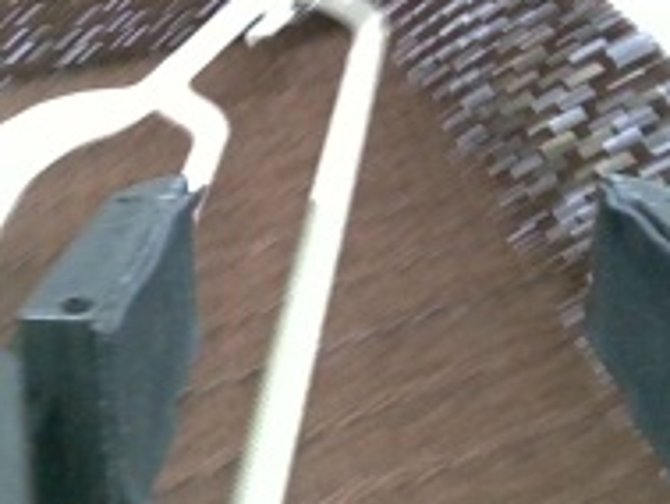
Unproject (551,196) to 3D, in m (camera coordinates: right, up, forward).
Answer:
(0.081, 0.021, 0.290)

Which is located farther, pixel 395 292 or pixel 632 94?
pixel 395 292

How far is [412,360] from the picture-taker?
281 mm

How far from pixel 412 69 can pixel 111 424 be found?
1.047ft

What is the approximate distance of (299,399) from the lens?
0.886ft

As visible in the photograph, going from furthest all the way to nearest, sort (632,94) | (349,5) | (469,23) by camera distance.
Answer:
(349,5), (469,23), (632,94)

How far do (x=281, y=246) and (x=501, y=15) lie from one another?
0.123m

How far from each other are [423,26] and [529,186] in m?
0.096

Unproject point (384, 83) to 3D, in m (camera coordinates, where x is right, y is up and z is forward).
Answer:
(0.024, 0.081, 0.366)

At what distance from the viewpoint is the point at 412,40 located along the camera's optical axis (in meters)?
0.360

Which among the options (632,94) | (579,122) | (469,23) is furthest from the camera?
(469,23)

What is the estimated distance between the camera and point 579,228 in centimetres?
28.0

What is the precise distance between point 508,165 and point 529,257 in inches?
1.50

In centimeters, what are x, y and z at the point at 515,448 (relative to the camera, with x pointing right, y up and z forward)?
(6.0, -6.5, 26.3)

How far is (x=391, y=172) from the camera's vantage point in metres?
0.333

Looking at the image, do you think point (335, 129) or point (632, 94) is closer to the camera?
point (632, 94)

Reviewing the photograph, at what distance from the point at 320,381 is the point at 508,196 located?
11.2 cm

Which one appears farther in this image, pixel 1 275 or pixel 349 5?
pixel 349 5

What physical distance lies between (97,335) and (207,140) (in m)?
0.277

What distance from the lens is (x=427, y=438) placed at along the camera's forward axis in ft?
0.868

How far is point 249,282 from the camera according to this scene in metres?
0.298

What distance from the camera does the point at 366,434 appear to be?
0.866 ft

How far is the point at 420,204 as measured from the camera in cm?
32.4
